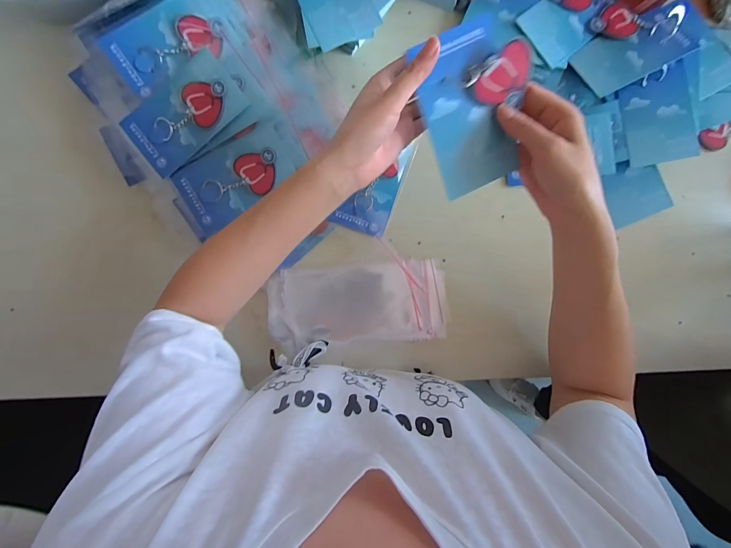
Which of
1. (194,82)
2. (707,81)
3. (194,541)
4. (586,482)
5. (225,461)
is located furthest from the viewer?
(707,81)

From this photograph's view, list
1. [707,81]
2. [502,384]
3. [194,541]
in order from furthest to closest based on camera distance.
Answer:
[502,384]
[707,81]
[194,541]

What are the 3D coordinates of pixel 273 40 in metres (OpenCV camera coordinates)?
(-0.111, -0.283, 0.379)

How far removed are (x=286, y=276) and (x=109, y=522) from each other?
0.893 feet

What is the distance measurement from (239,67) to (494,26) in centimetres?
33.3

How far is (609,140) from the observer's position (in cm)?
40.8

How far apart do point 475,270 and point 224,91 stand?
376 millimetres

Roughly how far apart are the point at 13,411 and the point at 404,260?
1086 mm

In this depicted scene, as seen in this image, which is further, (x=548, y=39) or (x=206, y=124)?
(x=548, y=39)

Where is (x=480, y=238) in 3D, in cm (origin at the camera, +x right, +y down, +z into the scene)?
(15.7, -4.8, 42.5)

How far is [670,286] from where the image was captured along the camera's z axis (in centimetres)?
43.7

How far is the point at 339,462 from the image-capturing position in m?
0.23

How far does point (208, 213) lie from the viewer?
37.9cm

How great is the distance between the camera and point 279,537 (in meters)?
0.17

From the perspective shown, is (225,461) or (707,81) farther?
(707,81)

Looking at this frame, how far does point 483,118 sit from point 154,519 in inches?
14.79

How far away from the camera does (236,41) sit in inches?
14.22

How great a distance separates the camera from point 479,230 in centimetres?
42.6

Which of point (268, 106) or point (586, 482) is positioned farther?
point (268, 106)

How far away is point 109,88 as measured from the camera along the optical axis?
0.37m

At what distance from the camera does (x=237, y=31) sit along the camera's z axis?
0.36 metres

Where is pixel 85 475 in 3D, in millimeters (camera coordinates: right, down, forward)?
(-172, 124, 192)

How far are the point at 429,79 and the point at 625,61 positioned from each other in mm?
326
